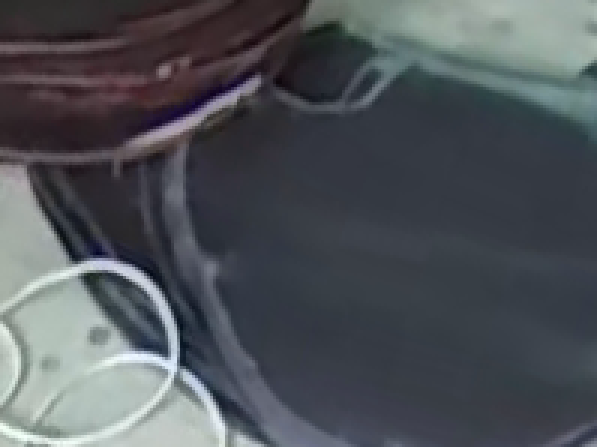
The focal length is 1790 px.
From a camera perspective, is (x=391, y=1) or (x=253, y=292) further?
(x=391, y=1)

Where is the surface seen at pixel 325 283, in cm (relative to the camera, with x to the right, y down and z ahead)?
(0.8, 1.7, 51.9)

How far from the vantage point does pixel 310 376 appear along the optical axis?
520 millimetres

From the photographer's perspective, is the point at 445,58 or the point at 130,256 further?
the point at 445,58

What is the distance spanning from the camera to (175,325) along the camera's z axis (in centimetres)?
50.3

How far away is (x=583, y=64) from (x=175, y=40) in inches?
5.62

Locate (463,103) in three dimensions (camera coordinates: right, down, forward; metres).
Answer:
(0.054, -0.039, 0.581)

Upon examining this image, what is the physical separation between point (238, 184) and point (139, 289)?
45mm

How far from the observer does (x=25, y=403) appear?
0.502 meters

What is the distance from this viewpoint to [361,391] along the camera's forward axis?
0.520 m

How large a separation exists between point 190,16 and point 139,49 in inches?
0.73

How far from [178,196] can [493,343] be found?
0.344ft

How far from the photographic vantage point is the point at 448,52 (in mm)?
605

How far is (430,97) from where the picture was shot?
0.579m

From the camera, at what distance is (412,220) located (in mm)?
525

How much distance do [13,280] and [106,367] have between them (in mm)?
46

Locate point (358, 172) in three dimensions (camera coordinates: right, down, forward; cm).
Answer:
(1.8, -1.6, 54.2)

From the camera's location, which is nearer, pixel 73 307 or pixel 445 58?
pixel 73 307

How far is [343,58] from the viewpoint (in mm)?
599

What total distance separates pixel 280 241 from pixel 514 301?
6.9cm

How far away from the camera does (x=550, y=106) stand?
57.7 centimetres
